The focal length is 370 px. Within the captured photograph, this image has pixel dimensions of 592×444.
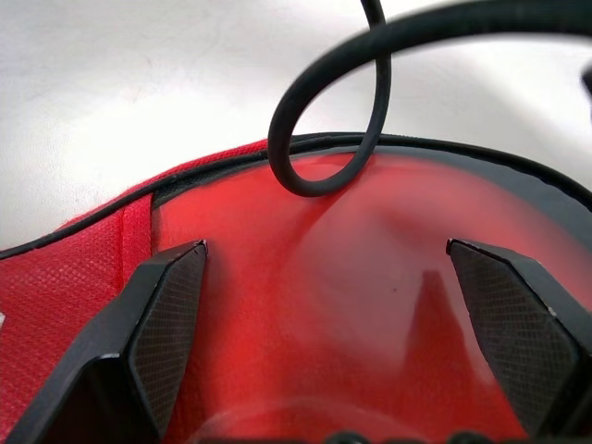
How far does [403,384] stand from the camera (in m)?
0.092

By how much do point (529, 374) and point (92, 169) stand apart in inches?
5.71

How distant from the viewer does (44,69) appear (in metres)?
0.160

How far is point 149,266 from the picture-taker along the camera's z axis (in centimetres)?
7.6

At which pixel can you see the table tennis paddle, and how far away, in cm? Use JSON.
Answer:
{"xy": [333, 304], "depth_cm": 10.1}

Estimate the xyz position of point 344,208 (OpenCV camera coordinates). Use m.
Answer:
(0.017, -0.004, 0.116)

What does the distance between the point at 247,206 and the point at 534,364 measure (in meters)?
0.080

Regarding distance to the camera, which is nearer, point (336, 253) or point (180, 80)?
point (336, 253)

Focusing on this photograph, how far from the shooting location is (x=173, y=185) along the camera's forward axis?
116 mm

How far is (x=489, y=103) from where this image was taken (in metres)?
0.183

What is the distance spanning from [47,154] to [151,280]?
9.8 centimetres

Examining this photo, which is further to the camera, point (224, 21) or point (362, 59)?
point (224, 21)

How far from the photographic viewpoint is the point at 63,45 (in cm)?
17.1

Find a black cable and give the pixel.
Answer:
(324, 139)

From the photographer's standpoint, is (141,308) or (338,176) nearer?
(141,308)

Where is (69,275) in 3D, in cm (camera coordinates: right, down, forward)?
(-5.7, 1.4, 9.3)

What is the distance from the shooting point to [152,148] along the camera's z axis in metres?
0.143

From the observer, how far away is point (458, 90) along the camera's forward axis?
18.6cm

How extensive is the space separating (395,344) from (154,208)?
0.079m
